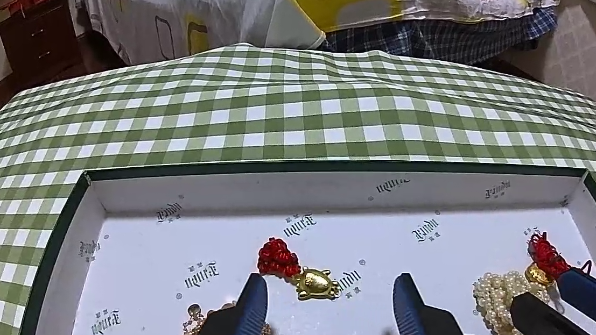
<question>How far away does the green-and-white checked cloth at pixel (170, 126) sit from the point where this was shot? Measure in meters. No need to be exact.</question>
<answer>0.23</answer>
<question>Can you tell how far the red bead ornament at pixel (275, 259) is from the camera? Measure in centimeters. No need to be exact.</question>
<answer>15</answer>
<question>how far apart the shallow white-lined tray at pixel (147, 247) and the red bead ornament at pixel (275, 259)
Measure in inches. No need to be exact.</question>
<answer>3</answer>
